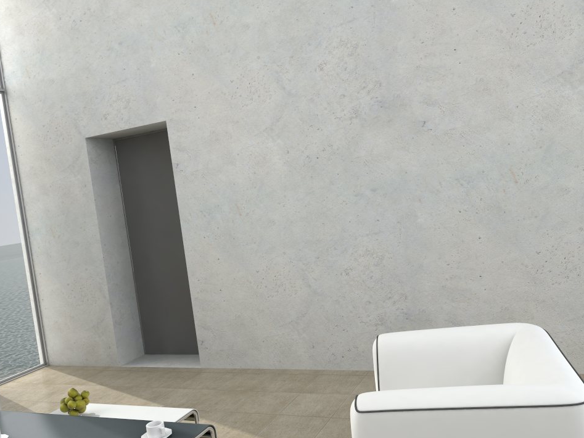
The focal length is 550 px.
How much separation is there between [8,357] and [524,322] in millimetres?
4437

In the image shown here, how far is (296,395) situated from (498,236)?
1.72m

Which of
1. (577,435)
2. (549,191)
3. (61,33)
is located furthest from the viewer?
(61,33)

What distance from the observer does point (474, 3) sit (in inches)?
137

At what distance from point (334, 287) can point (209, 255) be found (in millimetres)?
1101

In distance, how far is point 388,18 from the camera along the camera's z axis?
12.2ft

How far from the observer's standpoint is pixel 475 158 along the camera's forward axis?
3.57 m

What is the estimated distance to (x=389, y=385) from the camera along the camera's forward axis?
2275 mm

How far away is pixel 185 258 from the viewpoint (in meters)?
5.03

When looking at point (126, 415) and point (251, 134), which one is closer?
point (126, 415)

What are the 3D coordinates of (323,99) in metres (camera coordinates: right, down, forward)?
(0.23, -0.87, 3.97)

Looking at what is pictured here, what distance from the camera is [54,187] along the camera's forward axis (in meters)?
5.15

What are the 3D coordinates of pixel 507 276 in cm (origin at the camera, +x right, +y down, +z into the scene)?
(141, 38, 356)

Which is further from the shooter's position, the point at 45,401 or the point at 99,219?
the point at 99,219

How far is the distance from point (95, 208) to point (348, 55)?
8.71 ft

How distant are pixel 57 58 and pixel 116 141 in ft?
2.88

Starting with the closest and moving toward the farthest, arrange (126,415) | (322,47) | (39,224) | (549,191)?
(126,415)
(549,191)
(322,47)
(39,224)

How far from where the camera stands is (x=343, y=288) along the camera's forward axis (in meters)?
4.04

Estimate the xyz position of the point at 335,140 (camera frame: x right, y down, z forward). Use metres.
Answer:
(0.31, -0.57, 3.96)

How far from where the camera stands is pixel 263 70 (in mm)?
4145

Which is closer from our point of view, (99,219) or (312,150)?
(312,150)

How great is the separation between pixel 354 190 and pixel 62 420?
7.67ft

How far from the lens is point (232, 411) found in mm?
3588
